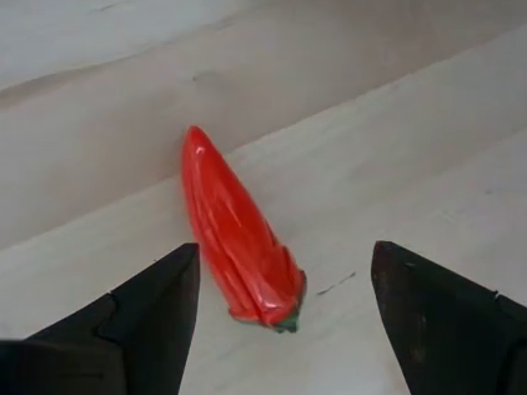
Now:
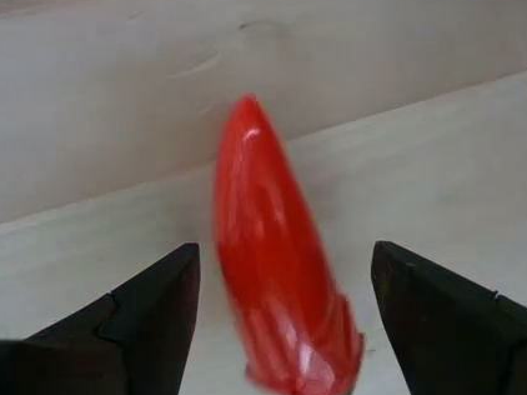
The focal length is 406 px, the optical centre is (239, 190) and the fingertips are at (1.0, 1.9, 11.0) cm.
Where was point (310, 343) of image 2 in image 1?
[265, 282]
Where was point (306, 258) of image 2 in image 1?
[253, 228]
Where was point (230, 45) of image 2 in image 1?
[187, 93]
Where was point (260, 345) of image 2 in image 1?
[233, 291]
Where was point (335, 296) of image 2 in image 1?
[277, 249]
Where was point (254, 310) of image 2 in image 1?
[226, 269]
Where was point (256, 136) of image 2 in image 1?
[203, 152]
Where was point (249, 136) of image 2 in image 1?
[198, 153]
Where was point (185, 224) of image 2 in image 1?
[167, 218]
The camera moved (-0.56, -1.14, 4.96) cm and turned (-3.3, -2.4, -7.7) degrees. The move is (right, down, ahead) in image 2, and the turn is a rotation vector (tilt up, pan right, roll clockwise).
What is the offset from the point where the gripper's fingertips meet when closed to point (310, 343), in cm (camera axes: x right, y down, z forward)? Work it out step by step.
Same point in image 1: (265, 282)
Lens distortion: small
Without the rotation = (265, 282) rotated by (3.3, 2.4, 7.7) degrees = (271, 262)
Shift in y = 262 - 343 = -81 px
Pixels from centre = 262 - 190 = 72 px
Depth = (focal length · move down - pixels from centre · move ahead) / shift = (406 · (-1.14) - 72 · 4.96) / (-81) = (-462.84 - 357.12) / (-81) = -819.96 / (-81) = 10.1 cm
Right of the camera = (x - centre x) · depth / focal length = (310 - 239) · 10.1 / 406 = 1.8 cm
Down from the camera = (y - centre y) · depth / focal length = (343 - 190) · 10.1 / 406 = 3.8 cm
Offset = (right, down, depth) - fingertips = (1.8, 3.8, 10.1) - (1.0, 1.9, 11.0) = (0.8, 1.9, -0.9) cm
Would closing now pinch that exact spot? maybe
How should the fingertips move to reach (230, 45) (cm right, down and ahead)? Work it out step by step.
Same point in image 1: (187, 93)
Lens distortion: small
Without the rotation = (187, 93) rotated by (3.3, 2.4, 7.7) degrees = (219, 63)
Shift in y = 63 - 45 = 18 px
Pixels from centre = 63 - 190 = -127 px
Depth = (focal length · move down - pixels from centre · move ahead) / shift = (406 · (-1.14) - (-127) · 4.96) / 18 = (-462.84 - (-629.92)) / 18 = 167.08 / 18 = 9.3 cm
Right of the camera = (x - centre x) · depth / focal length = (230 - 239) · 9.3 / 406 = -0.2 cm
Down from the camera = (y - centre y) · depth / focal length = (45 - 190) · 9.3 / 406 = -3.3 cm
Offset = (right, down, depth) - fingertips = (-0.2, -3.3, 9.3) - (1.0, 1.9, 11.0) = (-1.2, -5.2, -1.7) cm
Would closing now pinch that exact spot? no
